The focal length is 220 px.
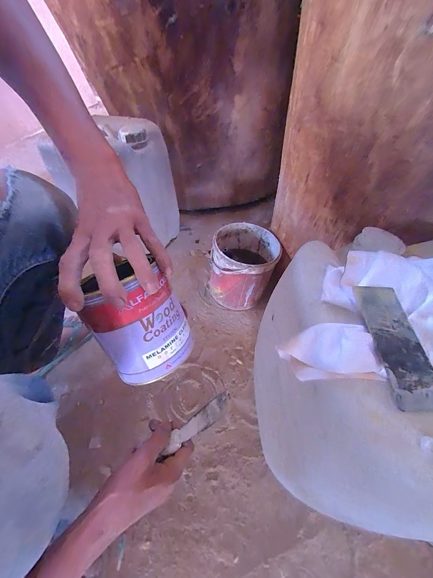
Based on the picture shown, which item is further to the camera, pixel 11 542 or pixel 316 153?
pixel 316 153

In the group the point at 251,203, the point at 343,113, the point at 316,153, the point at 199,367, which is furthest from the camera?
the point at 251,203

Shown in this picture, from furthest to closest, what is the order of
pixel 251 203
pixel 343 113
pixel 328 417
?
pixel 251 203 → pixel 343 113 → pixel 328 417

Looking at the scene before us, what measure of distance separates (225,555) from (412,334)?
1.535ft

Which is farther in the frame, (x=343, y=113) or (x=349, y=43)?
(x=343, y=113)

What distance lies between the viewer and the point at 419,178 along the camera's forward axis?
0.27m

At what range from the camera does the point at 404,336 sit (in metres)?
0.17

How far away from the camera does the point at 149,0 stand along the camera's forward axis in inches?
17.99

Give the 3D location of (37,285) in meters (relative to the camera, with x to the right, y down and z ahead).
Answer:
(-0.253, -0.005, 0.309)

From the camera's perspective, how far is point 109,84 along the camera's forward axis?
63.3 cm

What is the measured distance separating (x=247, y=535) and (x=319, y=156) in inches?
26.31

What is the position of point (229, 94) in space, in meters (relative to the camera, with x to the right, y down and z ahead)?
(0.041, -0.613, 0.689)

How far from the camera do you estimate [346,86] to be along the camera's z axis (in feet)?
0.98

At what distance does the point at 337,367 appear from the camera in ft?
0.54

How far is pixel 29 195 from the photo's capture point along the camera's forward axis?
25.4cm

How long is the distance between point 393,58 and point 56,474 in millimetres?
513

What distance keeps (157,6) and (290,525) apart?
1.05 metres

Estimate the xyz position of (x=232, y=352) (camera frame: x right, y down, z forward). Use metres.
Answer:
(0.042, 0.172, 0.588)

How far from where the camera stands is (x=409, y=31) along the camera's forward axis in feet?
0.77

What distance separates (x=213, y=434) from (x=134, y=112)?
920 mm

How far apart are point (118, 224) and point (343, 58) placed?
367 mm

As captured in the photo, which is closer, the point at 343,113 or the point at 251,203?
the point at 343,113

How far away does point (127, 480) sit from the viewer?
26.0cm
